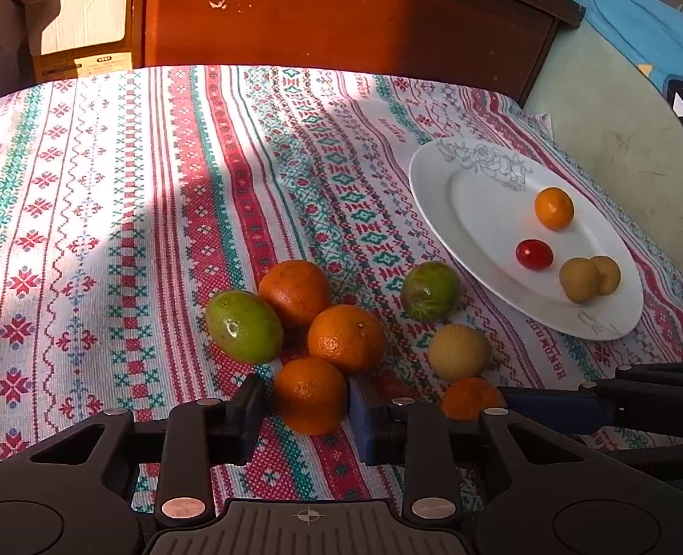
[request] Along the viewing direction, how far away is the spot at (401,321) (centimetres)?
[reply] 21
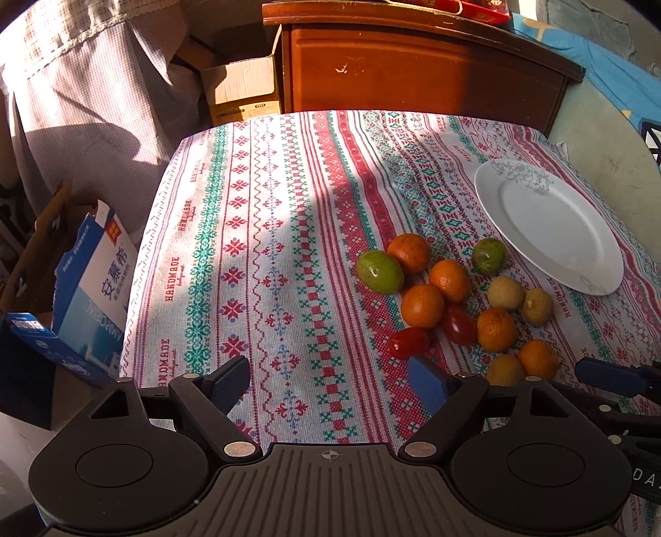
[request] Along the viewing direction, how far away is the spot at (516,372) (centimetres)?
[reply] 16
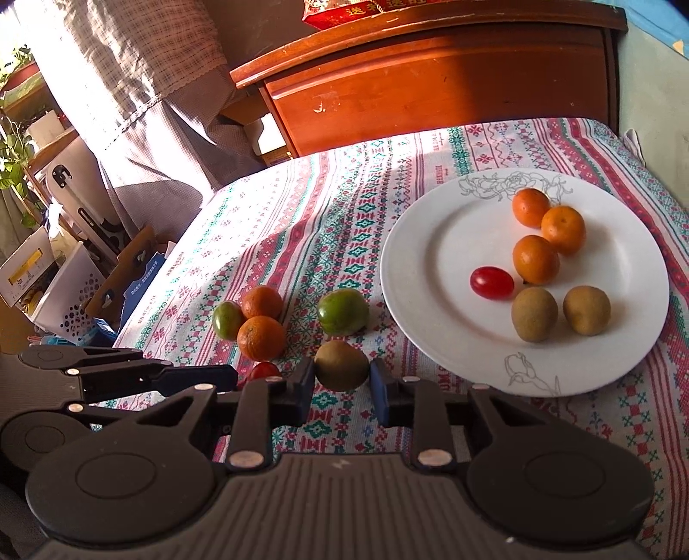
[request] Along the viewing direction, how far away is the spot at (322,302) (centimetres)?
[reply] 20
